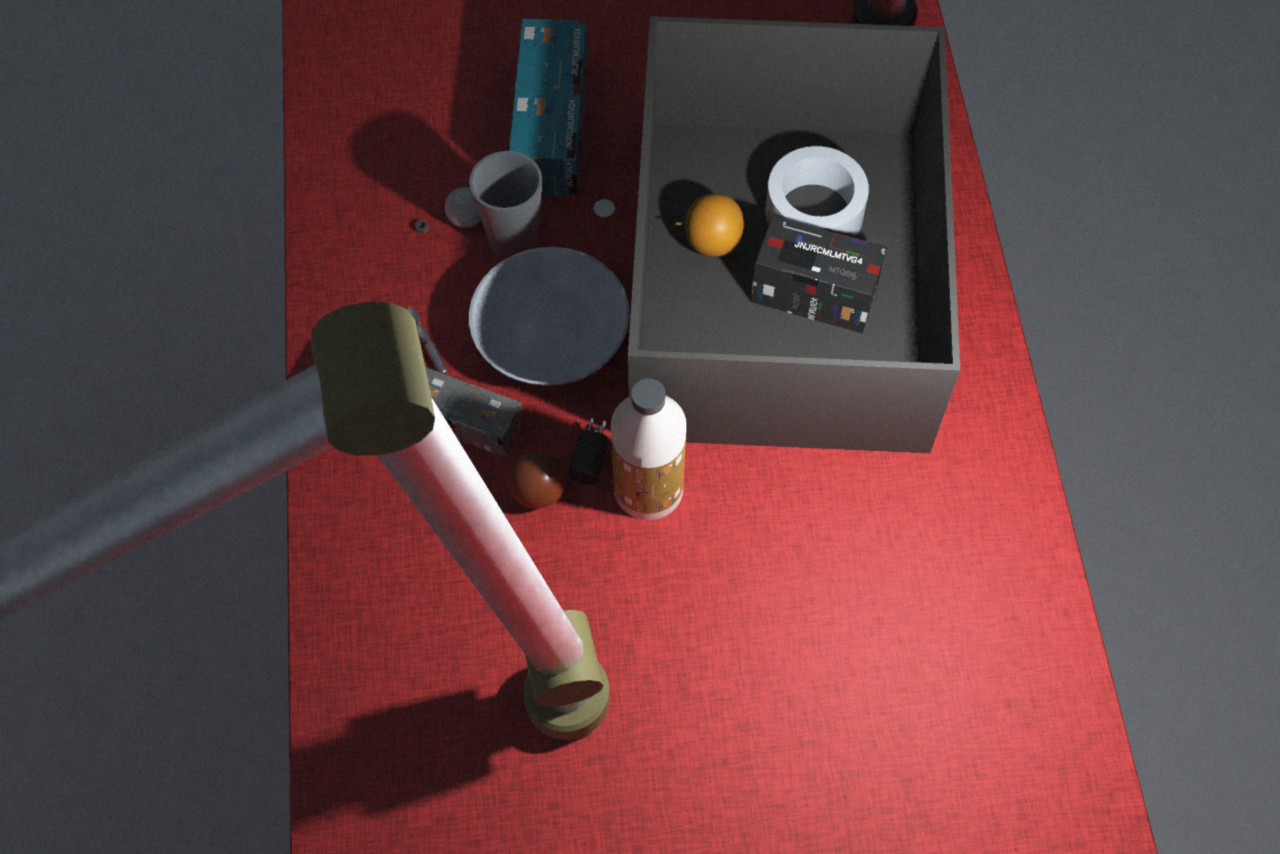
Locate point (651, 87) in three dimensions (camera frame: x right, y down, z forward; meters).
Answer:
(0.011, -0.338, 1.572)

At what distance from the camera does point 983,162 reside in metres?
2.77

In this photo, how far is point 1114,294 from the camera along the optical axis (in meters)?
2.65

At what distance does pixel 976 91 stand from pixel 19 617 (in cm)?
184.5

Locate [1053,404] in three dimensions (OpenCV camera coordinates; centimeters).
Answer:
(66.9, -3.6, 255.4)

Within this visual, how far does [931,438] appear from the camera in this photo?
1545mm

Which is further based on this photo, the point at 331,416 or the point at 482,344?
the point at 482,344

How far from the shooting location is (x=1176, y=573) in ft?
7.94

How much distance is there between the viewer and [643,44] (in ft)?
5.96

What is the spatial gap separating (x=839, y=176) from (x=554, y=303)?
336mm

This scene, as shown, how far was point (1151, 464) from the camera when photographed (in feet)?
8.22

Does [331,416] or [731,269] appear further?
[731,269]

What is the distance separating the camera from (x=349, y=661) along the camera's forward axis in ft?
4.85

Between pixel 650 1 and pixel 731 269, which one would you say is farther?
pixel 650 1

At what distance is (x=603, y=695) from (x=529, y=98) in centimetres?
66.0

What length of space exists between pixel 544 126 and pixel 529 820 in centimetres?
72.4

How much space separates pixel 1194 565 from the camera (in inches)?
95.48
